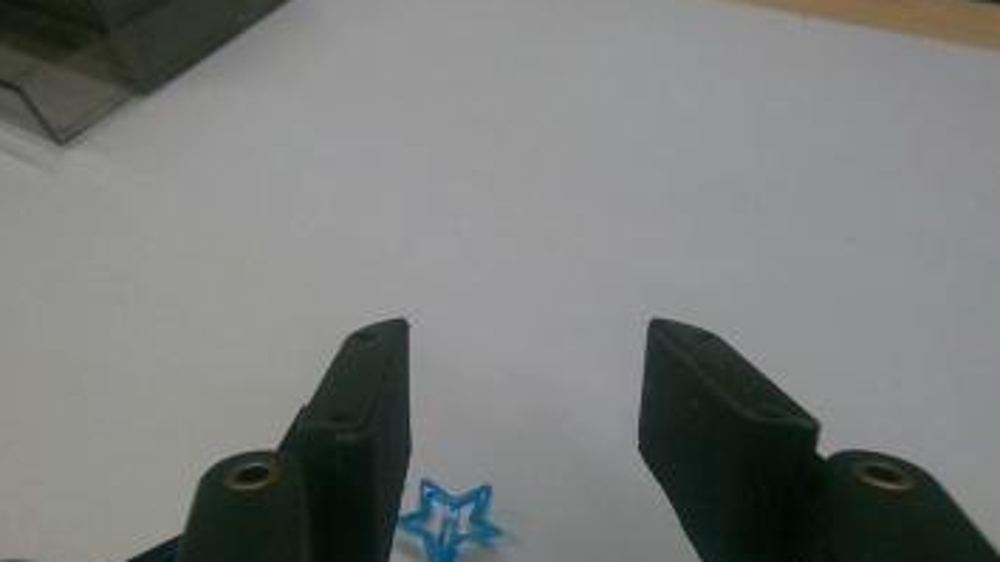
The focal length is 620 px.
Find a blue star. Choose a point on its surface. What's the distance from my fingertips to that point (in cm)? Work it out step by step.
Where the fingertips would meet: at (508, 363), depth: about 11.2 cm
Blue star: at (442, 543), depth: about 17.1 cm
Forward = object depth - fingertip depth = 17.1 - 11.2 = 5.9 cm
Right of the fingertips: about -1.4 cm
Down from the fingertips: about 5.4 cm
Distance = sqrt(forward^2 + right^2 + down^2) = sqrt(5.9^2 + (-1.4)^2 + 5.4^2) = 8.1 cm
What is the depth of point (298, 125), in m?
0.301
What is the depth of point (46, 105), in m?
0.290
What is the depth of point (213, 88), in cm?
32.9
